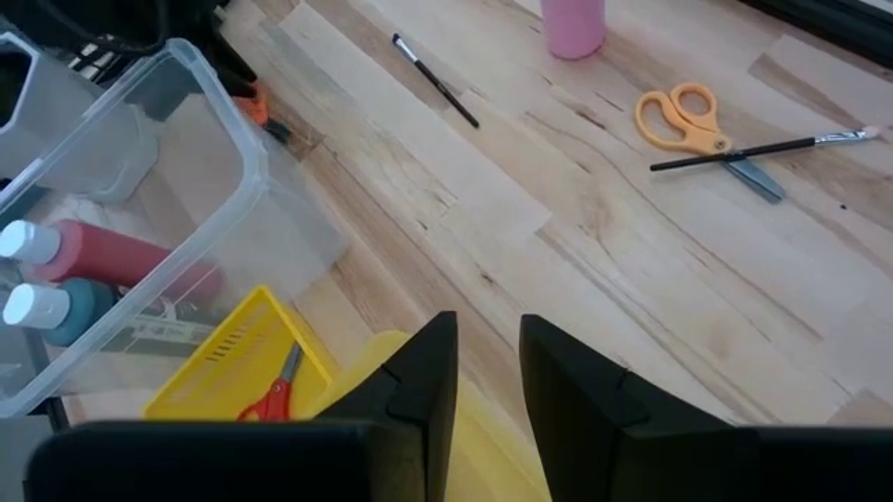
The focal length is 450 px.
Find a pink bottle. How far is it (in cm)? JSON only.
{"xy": [575, 27], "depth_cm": 36.3}
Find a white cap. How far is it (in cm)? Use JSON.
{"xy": [38, 304], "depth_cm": 29.5}
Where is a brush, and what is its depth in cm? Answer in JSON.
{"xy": [867, 133], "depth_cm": 30.5}
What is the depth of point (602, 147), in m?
0.37
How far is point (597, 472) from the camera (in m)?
0.06
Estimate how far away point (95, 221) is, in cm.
55.1
